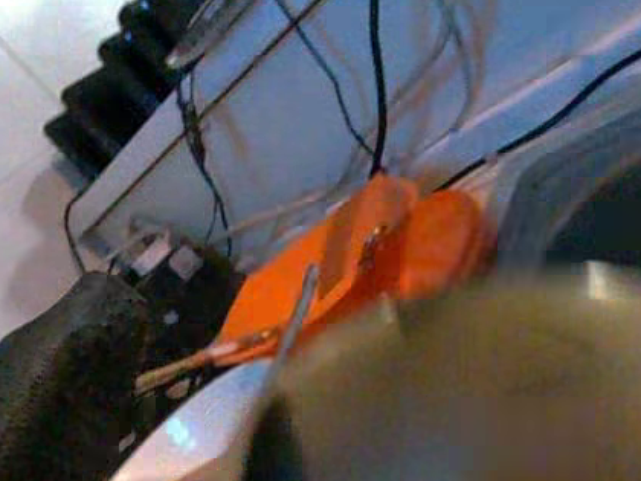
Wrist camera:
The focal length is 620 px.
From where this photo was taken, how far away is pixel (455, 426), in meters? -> 0.066 m
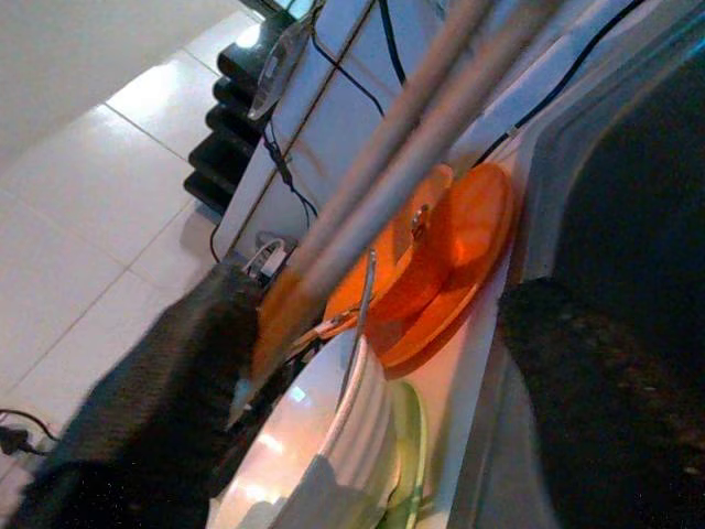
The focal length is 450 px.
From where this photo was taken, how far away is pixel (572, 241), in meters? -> 0.282 m
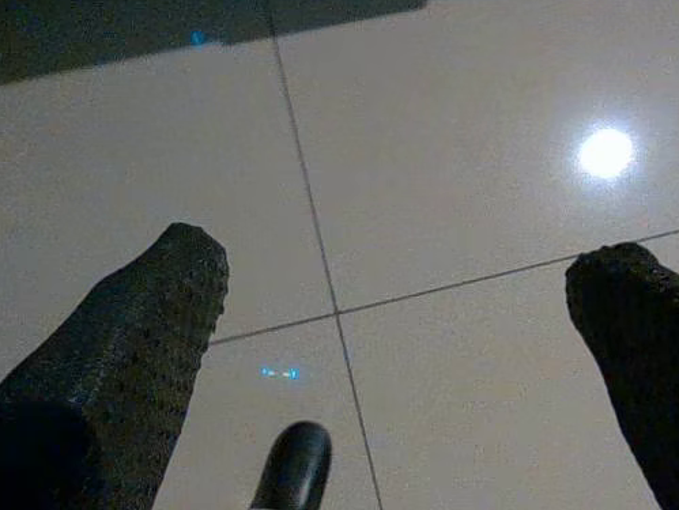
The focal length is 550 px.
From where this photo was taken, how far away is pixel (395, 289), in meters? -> 0.678 m
